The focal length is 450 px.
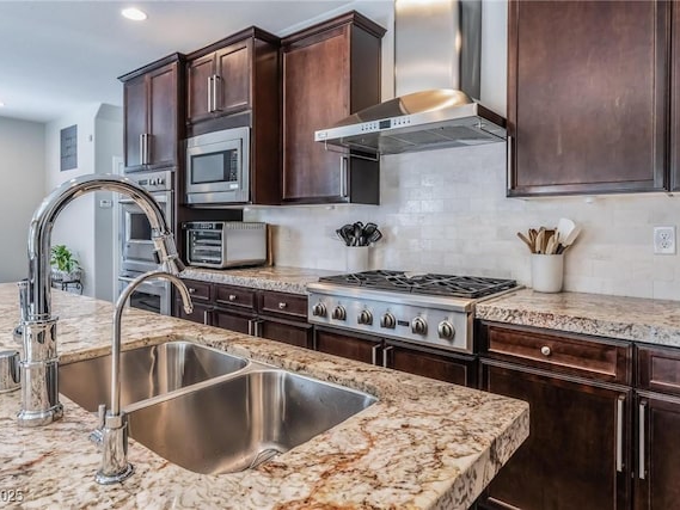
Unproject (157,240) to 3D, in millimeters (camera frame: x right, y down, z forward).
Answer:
(-322, -25, 799)

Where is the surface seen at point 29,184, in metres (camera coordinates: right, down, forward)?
(-3.98, -0.90, 5.80)

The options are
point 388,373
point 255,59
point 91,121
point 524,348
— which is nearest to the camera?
point 388,373

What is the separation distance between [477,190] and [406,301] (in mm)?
864

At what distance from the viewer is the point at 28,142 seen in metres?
5.81

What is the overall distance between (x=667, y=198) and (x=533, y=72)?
77 cm

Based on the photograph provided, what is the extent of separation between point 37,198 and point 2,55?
2701mm

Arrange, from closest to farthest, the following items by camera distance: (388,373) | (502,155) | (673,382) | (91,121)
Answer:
1. (388,373)
2. (673,382)
3. (502,155)
4. (91,121)

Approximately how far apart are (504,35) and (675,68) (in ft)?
2.96

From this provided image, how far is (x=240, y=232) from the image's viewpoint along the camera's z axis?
10.3 feet

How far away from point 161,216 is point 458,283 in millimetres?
1613

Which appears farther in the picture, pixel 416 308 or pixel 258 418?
pixel 416 308

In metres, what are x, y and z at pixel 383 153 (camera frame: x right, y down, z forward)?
(0.26, -0.62, 2.77)

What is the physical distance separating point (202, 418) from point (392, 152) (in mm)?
2093

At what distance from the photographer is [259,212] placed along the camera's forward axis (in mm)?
3548

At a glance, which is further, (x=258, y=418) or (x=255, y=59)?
(x=255, y=59)

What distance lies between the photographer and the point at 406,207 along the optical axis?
271 centimetres

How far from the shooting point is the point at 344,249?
117 inches

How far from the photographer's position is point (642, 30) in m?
1.72

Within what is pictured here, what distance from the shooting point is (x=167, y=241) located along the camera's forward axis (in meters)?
0.81

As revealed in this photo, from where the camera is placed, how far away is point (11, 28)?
3149mm

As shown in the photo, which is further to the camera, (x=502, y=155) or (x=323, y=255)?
(x=323, y=255)

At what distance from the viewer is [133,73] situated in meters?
3.61
